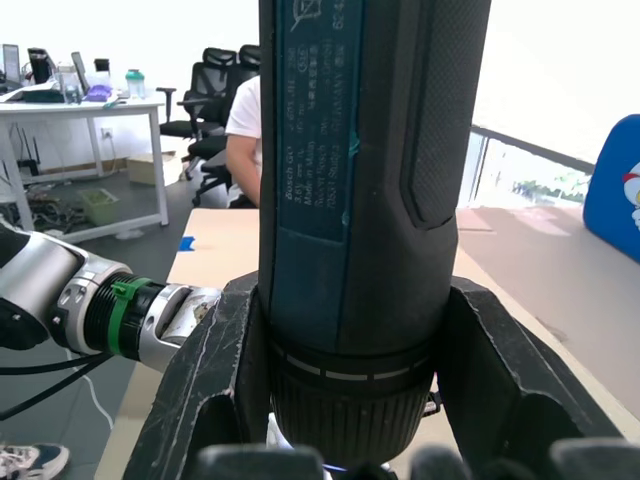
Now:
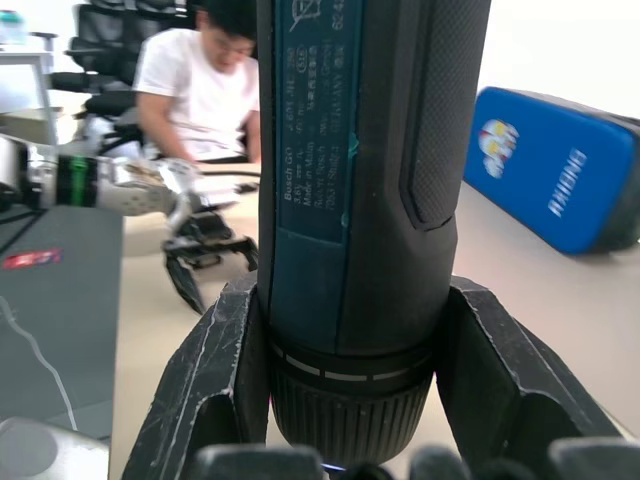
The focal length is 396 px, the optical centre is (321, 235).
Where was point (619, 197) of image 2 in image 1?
out of view
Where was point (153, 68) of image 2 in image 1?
[241, 111]
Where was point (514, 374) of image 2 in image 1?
on the gripper
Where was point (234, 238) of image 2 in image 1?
hidden
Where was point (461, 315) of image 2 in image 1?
on the gripper
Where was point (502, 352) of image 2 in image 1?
on the gripper
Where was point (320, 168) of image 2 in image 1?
on the gripper
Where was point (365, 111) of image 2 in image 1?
on the gripper
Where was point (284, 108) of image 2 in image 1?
on the gripper
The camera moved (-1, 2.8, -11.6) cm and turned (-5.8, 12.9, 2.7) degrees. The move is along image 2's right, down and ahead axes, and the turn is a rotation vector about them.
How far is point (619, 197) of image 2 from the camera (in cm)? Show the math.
Same point in image 1: out of view, so can't triangulate
Depth ≈ 50.8 cm
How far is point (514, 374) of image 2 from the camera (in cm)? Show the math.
Same point in image 1: it moves with the camera, so can't triangulate
Depth ≈ 5.8 cm
